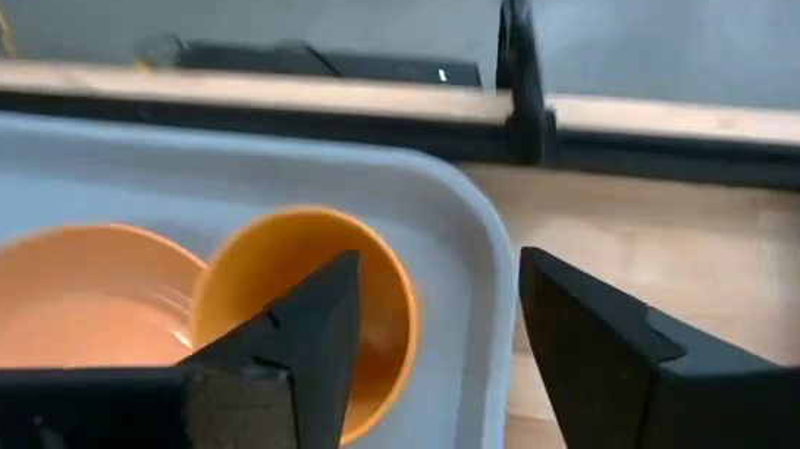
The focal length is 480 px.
Straight-line range from the fingertips to the tray at 25,172: 0.328 m.
